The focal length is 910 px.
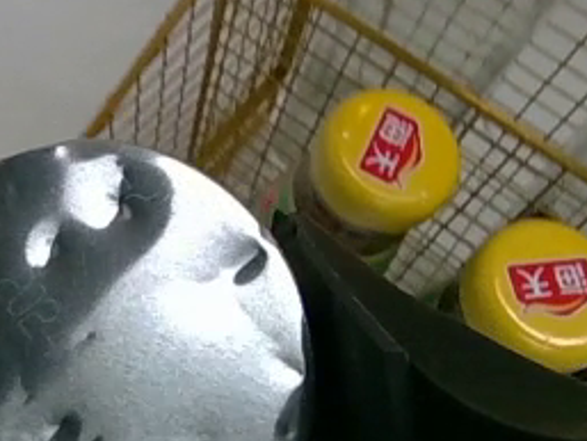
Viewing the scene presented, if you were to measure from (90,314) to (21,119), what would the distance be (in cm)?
36.0

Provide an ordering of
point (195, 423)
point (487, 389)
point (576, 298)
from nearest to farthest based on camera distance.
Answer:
point (487, 389), point (195, 423), point (576, 298)

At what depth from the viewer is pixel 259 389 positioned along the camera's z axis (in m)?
0.105

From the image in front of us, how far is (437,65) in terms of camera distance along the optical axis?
25.9 cm

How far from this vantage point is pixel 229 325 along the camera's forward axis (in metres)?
0.107

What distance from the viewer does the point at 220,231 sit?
0.110 meters

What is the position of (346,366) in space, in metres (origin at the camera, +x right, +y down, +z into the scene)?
(0.005, 0.016, 0.106)

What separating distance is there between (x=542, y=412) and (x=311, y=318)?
0.048 m

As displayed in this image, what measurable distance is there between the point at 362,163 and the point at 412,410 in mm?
126

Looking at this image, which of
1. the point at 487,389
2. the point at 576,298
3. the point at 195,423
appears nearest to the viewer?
the point at 487,389

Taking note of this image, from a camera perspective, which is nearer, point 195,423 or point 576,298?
point 195,423

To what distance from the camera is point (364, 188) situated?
20.6 cm

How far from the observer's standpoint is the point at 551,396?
82mm

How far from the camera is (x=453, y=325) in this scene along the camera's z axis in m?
0.100

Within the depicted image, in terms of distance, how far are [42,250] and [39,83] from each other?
1.199 feet

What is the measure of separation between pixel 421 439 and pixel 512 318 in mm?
125

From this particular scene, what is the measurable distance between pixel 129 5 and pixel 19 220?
391 millimetres

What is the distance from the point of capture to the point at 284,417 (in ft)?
0.346

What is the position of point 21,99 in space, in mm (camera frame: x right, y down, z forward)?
(-138, -61, 445)

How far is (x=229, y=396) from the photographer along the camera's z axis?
10.5 centimetres

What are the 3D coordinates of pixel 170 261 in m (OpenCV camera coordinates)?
(-0.015, 0.005, 0.108)

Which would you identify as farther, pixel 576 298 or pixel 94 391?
pixel 576 298
